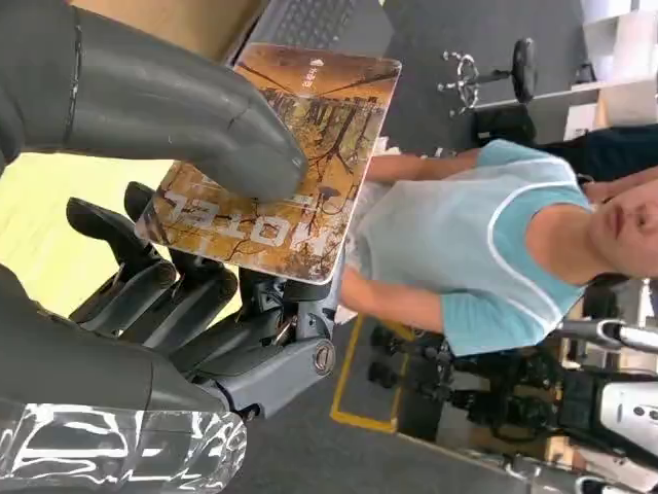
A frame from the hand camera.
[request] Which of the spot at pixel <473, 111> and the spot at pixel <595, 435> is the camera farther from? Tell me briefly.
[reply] Probably the spot at pixel <473, 111>.
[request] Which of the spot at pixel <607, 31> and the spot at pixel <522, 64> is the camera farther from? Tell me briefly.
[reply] Probably the spot at pixel <607, 31>.
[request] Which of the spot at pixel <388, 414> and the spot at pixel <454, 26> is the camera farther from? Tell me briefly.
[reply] Probably the spot at pixel <454, 26>.
